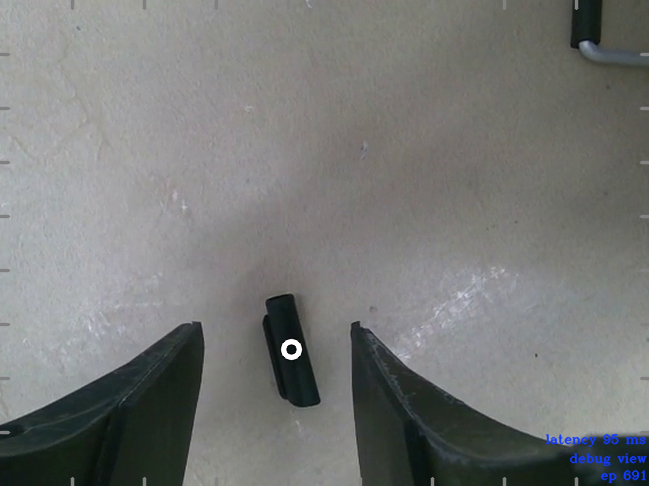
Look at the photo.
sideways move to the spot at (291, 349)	0.005 meters to the right
